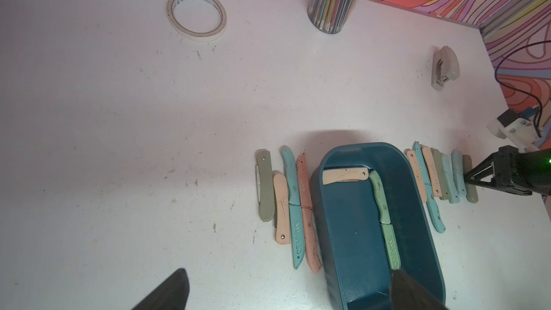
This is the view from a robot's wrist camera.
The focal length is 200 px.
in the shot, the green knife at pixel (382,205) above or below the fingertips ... above
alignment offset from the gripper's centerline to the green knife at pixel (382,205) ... 16.4 cm to the right, then 12.3 cm down
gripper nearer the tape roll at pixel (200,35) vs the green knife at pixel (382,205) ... green knife
